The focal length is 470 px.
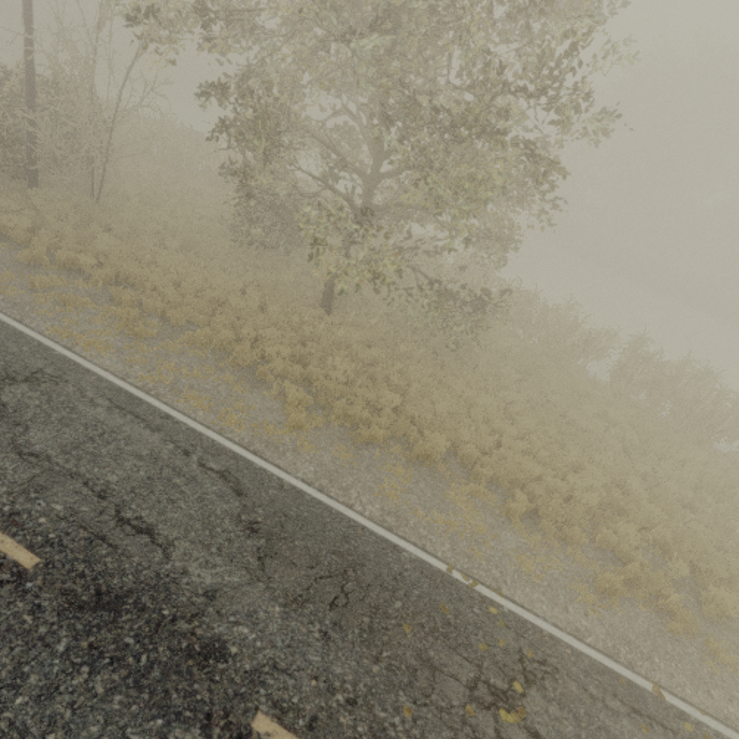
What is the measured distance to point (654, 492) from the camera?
40.1 ft

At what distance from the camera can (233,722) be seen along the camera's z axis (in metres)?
5.21

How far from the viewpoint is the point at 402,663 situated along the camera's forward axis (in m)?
6.40

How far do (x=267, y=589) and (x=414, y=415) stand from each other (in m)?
6.46

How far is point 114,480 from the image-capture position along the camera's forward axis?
7.47 m

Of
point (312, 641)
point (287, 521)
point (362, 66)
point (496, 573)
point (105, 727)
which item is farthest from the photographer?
point (362, 66)

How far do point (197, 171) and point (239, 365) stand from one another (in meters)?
17.1

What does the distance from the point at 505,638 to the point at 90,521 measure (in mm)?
6566

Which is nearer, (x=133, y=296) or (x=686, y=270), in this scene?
(x=133, y=296)

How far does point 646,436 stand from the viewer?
570 inches

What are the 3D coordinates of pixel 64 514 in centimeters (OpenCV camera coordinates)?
(-446, 212, 671)

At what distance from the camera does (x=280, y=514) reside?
26.1 ft

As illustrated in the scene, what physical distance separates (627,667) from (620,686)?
1.76 ft

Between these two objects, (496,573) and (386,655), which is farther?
(496,573)

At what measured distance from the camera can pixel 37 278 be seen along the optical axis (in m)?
11.7

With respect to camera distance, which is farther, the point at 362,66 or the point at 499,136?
the point at 362,66

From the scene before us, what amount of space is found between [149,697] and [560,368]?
51.7 feet

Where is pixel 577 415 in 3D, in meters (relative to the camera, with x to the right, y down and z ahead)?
(6.26, 1.42, 14.25)

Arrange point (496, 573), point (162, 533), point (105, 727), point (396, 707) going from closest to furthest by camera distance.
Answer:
point (105, 727) → point (396, 707) → point (162, 533) → point (496, 573)

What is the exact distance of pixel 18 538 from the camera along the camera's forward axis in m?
6.22

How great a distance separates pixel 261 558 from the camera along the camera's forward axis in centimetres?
711

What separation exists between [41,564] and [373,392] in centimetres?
755
